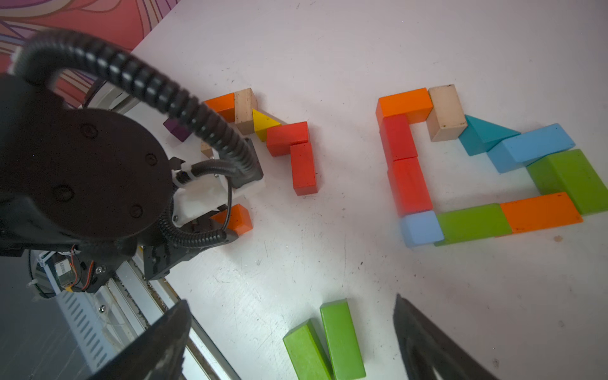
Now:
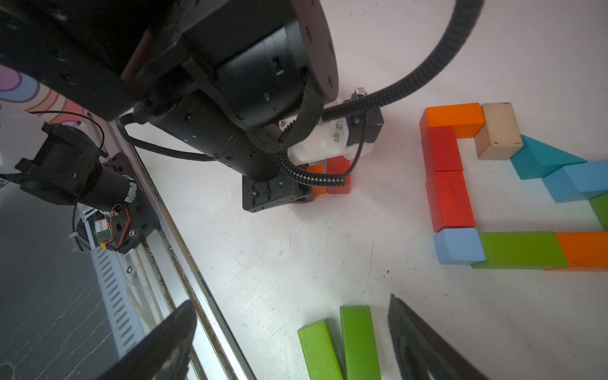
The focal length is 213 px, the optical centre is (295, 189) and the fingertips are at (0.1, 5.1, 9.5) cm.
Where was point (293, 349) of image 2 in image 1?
[282, 356]
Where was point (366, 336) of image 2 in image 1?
[347, 330]
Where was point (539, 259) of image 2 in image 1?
[488, 230]
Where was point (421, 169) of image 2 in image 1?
[381, 158]
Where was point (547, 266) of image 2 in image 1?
[496, 235]
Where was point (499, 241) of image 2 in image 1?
[455, 219]
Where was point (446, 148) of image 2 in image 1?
[401, 136]
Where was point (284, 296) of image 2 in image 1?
[267, 305]
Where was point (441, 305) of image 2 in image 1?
[412, 285]
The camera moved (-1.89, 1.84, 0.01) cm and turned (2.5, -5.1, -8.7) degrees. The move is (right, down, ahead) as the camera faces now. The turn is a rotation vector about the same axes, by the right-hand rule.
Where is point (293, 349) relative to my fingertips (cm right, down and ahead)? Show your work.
Match in image 1: (282, 356)
Lens distortion: small, but non-square pixels can throw off triangulation
Depth by eye ≈ 23.7 cm
Right of the camera ≈ -0.2 cm
Down from the camera ≈ 16.6 cm
From the fingertips = (right, down, depth) − fingertips = (-0.2, 16.6, 23.7) − (0.1, 5.1, 9.5) = (-0.3, 11.5, 14.2) cm
Between the fingers? no
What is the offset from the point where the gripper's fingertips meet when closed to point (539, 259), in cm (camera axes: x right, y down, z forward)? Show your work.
Match in image 1: (488, 230)
Lens distortion: small
With the camera's turn undone = (488, 230) rotated by (-2.5, 5.1, 8.7) degrees = (518, 277)
Disparity in x = 518 − 539 = -21 px
Pixels from centre = 518 − 295 = 223 px
Depth = (focal length × move right − pixels from centre × move ahead) / disparity = (213 × (-1.89) − 223 × 0.01) / (-21) = (-402.57 − 2.23) / (-21) = -404.8 / (-21) = 19.3 cm
Right of the camera ≈ 22.2 cm
Down from the camera ≈ 5.9 cm
From the fingertips = (right, down, depth) − fingertips = (22.2, 5.9, 19.3) − (0.1, 5.1, 9.5) = (22.1, 0.8, 9.8) cm
Between the fingers? no
